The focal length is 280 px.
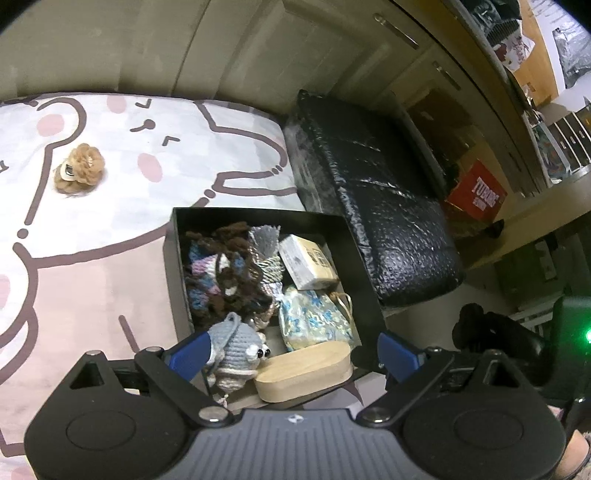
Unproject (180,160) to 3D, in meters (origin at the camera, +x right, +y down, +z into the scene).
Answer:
(-0.143, -0.136, 0.305)

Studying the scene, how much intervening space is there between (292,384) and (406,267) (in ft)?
0.695

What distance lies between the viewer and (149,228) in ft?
0.835

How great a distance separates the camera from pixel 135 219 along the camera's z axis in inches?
9.80

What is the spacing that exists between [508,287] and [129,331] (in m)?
1.714

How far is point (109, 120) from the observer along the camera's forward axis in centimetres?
26.4

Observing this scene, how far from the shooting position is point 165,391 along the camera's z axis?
0.221 feet

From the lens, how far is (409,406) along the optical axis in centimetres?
6.3

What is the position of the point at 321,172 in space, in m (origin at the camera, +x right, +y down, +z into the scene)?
(0.035, -0.128, 0.348)

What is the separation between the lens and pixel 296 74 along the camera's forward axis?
364 mm

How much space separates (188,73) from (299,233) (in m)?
0.299

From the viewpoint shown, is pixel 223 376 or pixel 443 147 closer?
pixel 223 376

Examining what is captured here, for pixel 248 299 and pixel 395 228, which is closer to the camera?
pixel 248 299

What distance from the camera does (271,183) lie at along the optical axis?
0.371 meters

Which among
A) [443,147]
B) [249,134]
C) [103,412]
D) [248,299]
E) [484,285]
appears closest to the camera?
[103,412]

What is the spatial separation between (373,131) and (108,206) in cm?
41.3

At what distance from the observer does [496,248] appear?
73.8 cm

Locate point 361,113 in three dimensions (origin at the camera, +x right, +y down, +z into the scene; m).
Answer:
(0.120, -0.278, 0.428)

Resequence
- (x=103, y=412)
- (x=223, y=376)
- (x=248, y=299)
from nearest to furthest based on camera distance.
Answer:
(x=103, y=412) → (x=223, y=376) → (x=248, y=299)

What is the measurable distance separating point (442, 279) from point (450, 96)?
40.9 cm

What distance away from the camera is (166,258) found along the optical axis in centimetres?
24.1

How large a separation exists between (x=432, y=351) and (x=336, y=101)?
1.463 feet
